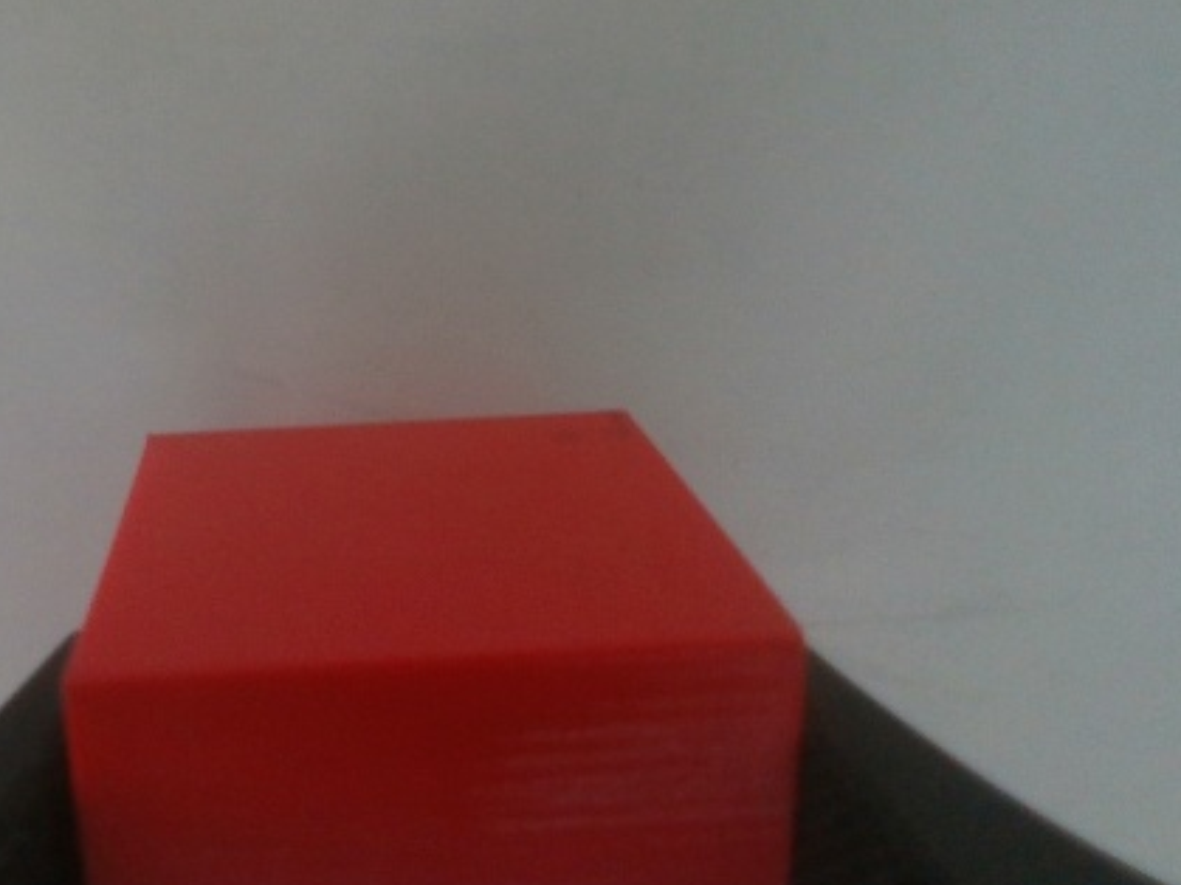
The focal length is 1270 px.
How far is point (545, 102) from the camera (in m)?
0.146
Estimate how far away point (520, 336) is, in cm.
15.2
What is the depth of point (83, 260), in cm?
14.5
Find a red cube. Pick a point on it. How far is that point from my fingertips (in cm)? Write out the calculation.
Where the fingertips would meet: pixel (445, 710), depth ≈ 11.9 cm
Red cube: pixel (438, 663), depth ≈ 9.0 cm
Forward = object depth - fingertip depth = 9.0 - 11.9 = -2.9 cm
Right of the fingertips ≈ -0.1 cm
Down from the fingertips ≈ -1.0 cm
Straight-line distance = √(forward² + right² + down²) = √((-2.9)² + (-0.1)² + (-1.0)²) = 3.1 cm
